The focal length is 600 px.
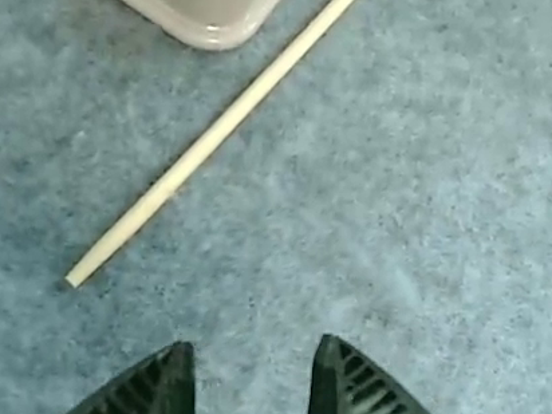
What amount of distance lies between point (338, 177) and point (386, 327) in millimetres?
49

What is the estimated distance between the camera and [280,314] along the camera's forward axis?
0.17m

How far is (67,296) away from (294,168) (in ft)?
0.26

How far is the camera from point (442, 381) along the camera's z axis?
18.0 cm

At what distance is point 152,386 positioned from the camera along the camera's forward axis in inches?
4.32

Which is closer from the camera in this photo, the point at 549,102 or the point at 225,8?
the point at 225,8

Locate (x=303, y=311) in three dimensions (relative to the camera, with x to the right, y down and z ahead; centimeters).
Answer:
(0.8, 3.0, 17.5)

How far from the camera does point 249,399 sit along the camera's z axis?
0.532 feet

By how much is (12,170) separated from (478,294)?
14.5 centimetres

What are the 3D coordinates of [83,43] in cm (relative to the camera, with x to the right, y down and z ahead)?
(-5.9, -5.0, 18.6)

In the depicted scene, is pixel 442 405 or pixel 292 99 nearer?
pixel 442 405

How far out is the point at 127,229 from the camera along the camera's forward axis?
0.17 m

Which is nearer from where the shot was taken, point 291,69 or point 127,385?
point 127,385

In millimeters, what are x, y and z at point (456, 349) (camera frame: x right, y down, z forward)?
(54, 43, 185)

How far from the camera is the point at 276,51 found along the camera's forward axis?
0.20 m

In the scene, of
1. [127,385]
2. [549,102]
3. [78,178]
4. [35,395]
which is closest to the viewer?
[127,385]

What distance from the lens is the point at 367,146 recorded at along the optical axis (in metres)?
0.20

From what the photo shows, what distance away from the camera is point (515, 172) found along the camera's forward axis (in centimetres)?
21.5

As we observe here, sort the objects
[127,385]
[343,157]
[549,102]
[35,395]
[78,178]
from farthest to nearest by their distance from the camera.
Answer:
[549,102]
[343,157]
[78,178]
[35,395]
[127,385]

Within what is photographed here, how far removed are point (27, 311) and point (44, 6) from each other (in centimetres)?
9.6

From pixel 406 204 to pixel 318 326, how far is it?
52mm

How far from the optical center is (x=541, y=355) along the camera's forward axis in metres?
0.19

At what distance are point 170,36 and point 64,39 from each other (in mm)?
33
